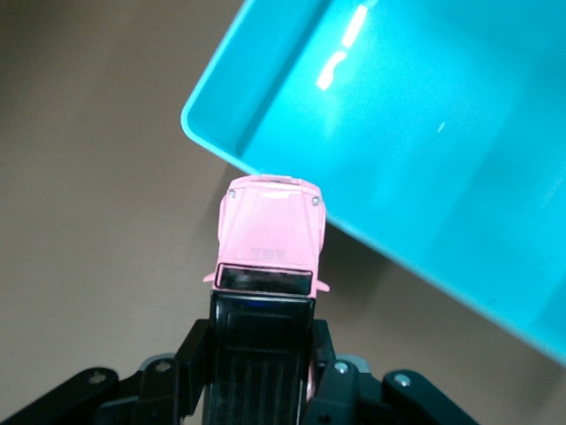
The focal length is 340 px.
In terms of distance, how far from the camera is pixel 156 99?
31.1cm

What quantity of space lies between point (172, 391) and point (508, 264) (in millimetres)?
315

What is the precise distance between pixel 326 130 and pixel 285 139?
39mm

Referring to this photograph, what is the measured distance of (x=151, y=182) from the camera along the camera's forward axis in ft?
1.02

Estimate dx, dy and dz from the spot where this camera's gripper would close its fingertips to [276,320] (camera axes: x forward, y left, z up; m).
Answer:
(-0.024, -0.007, 0.016)

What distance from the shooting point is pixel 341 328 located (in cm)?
31.1

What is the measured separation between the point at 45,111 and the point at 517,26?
1.344ft

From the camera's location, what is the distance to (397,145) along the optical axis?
1.022ft

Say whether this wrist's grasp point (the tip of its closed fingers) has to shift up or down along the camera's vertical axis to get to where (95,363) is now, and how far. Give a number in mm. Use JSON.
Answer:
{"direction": "down", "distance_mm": 76}

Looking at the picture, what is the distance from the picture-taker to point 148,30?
31.1cm

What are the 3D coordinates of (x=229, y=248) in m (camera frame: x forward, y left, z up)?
(0.150, 0.024, -0.015)

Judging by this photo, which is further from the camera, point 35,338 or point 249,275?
point 35,338

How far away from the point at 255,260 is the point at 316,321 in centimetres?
4.0

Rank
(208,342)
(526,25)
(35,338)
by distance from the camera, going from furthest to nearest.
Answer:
(35,338) → (526,25) → (208,342)

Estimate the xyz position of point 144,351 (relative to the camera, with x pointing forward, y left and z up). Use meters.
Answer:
(0.309, 0.128, -0.126)

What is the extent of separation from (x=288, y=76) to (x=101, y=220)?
0.21 m

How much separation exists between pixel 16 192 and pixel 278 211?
28.3 centimetres

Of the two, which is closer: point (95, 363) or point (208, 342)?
point (208, 342)

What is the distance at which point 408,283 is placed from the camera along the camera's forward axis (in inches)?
12.30

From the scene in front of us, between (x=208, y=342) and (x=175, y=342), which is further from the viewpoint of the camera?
(x=175, y=342)

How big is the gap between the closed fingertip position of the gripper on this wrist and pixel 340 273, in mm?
161

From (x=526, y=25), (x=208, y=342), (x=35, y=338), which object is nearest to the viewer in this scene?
(x=208, y=342)

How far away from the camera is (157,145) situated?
31.1cm

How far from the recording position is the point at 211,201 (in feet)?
1.02

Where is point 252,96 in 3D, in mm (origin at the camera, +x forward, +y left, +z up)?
(268, 26, 92)

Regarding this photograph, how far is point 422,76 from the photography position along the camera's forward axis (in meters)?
0.31

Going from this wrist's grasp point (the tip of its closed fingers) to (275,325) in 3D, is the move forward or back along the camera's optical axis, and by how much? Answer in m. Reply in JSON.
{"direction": "back", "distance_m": 0.024}
